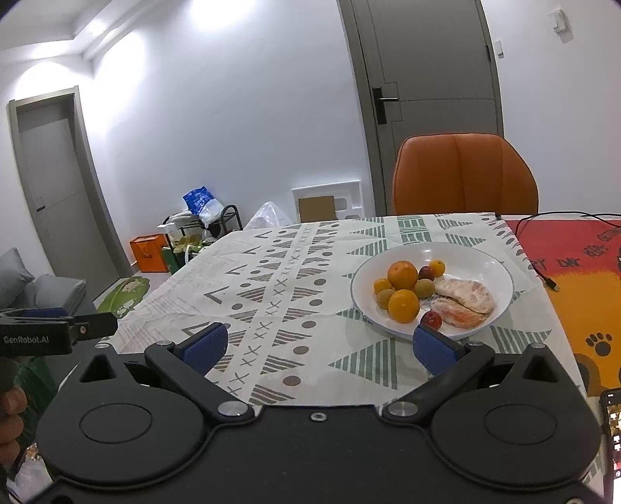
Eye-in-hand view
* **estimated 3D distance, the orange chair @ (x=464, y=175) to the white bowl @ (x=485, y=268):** 57.0 cm.
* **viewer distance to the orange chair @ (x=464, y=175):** 79.9 cm.
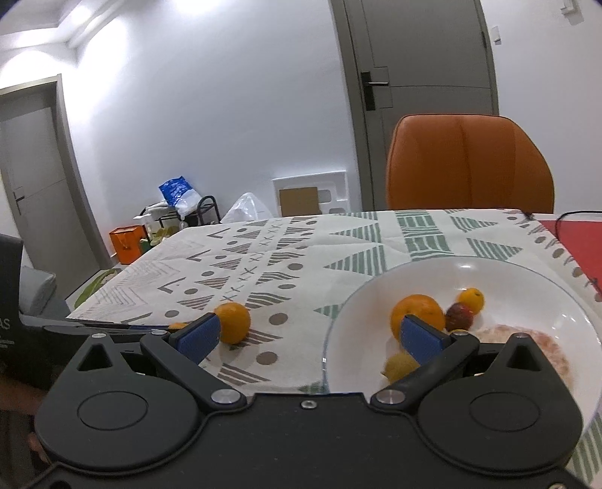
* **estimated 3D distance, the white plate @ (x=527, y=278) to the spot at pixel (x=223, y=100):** 184.7 cm.
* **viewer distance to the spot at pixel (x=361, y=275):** 30.3 cm.
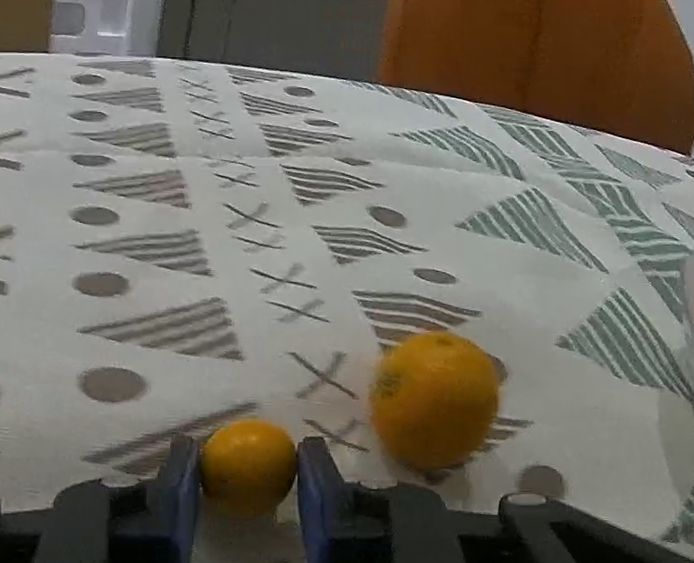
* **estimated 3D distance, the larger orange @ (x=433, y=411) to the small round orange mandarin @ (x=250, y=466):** 6.1 cm.
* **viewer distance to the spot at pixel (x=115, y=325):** 19.8 cm.
